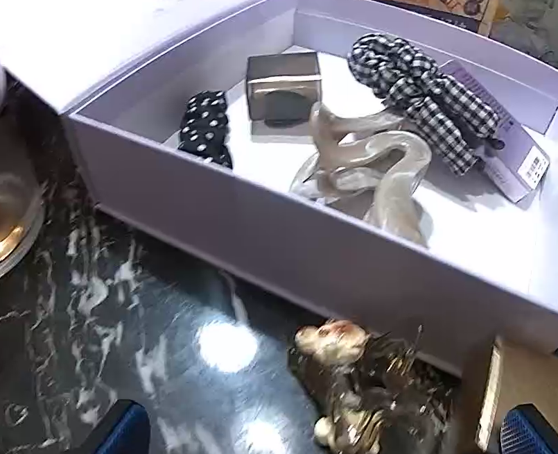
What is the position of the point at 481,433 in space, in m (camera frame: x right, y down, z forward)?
(0.058, 0.059, 0.102)

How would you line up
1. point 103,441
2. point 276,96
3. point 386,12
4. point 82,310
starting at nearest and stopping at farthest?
1. point 103,441
2. point 82,310
3. point 276,96
4. point 386,12

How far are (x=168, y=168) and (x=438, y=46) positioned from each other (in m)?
0.226

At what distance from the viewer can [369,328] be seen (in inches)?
6.43

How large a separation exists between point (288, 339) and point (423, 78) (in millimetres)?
145

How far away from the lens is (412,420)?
14.3 cm

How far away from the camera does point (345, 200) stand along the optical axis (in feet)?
0.654

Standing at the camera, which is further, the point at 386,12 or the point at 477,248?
the point at 386,12

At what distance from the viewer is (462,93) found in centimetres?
19.4

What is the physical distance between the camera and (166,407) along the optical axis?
146mm

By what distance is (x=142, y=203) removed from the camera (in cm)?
18.9

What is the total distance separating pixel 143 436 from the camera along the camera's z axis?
0.100 metres

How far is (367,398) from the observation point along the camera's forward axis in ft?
0.419

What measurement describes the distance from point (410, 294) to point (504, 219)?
110mm

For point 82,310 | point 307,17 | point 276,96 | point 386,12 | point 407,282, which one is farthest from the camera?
point 307,17

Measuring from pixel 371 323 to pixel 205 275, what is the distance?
7.5 cm

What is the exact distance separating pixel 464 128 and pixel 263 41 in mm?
164

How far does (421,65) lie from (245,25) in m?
0.127

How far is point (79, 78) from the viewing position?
7.20 inches

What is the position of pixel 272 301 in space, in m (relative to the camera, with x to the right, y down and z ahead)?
(-0.003, 0.031, 0.178)

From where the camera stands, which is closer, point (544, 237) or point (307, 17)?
point (544, 237)

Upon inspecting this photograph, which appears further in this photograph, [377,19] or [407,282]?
[377,19]

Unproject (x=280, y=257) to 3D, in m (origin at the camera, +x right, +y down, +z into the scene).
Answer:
(0.001, 0.012, 0.162)
